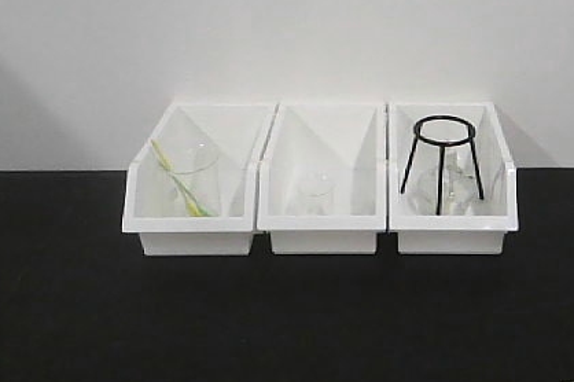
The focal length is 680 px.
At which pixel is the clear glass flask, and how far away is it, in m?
(459, 199), 0.910 m
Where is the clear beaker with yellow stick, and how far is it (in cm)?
(195, 179), 98.9 cm
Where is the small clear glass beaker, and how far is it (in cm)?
(316, 187), 97.2 cm
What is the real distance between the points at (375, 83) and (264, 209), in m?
0.27
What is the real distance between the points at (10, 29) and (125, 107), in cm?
18.5
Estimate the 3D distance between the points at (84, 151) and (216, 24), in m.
0.30
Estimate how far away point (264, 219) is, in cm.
80.6
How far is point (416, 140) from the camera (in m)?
0.99
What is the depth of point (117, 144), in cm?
102.3
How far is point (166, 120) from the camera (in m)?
0.98
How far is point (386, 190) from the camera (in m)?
0.82
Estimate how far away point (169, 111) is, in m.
0.98
